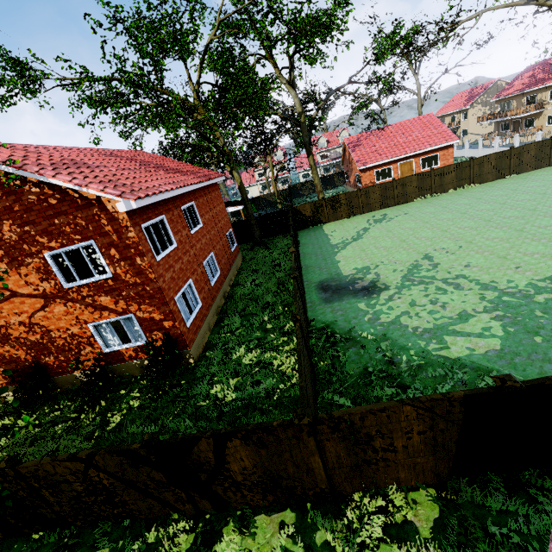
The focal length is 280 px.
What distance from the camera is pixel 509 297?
33.2ft

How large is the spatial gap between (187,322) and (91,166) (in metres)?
7.27

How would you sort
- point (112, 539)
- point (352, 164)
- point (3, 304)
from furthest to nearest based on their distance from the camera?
point (352, 164), point (3, 304), point (112, 539)

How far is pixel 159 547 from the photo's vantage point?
230 inches

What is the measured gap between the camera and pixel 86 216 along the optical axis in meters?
9.18

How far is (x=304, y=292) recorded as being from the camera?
1462 centimetres

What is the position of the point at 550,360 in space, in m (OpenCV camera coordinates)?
(7.32, 2.27, 7.36)

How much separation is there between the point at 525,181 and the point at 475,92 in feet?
153

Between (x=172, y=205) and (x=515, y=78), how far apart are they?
60971mm

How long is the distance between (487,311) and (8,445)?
58.5 ft

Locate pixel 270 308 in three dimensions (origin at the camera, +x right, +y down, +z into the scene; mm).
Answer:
(-285, 1642, 14016)

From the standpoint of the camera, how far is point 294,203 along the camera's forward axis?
4309 centimetres

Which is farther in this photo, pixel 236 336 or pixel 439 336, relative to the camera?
pixel 236 336

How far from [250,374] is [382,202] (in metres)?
22.1

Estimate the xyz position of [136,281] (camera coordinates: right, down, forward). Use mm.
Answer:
(-5071, 204, 10047)

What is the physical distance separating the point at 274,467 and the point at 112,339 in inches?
343

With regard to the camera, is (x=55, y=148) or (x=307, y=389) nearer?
(x=307, y=389)

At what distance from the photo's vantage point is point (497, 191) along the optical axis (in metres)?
21.7

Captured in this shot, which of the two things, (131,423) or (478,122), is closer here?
(131,423)

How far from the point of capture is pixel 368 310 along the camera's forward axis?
11.7 meters

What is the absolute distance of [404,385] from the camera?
7.76 m

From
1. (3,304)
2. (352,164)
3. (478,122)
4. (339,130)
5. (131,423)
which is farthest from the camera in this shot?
(339,130)

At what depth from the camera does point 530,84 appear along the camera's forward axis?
39.7 meters
